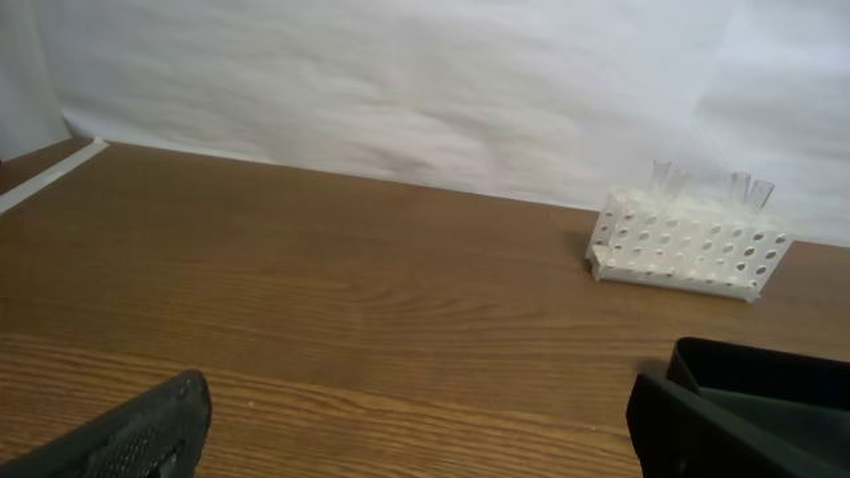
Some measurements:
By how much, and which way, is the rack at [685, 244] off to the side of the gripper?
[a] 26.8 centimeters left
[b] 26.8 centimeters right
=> b
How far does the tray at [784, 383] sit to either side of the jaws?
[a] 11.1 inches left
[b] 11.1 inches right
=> b
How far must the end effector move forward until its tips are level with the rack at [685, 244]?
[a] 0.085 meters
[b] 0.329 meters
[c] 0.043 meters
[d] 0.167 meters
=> b
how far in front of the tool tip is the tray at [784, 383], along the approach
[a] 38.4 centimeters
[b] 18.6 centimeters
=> b
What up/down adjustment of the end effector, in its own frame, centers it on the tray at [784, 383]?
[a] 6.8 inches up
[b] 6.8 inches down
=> b
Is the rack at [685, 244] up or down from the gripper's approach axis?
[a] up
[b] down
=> b
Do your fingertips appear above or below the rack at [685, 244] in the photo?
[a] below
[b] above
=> a
